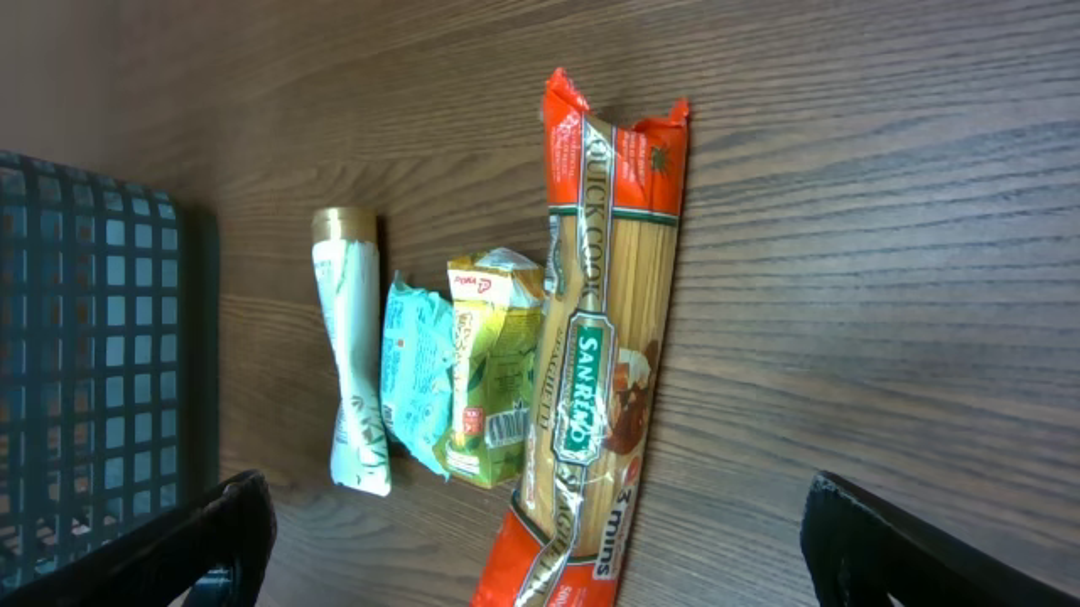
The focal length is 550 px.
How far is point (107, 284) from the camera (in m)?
0.481
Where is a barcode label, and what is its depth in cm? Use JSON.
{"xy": [508, 424], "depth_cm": 32.7}
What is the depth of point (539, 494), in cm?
30.2
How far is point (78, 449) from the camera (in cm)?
46.1
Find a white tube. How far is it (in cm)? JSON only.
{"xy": [343, 226], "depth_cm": 40.3}
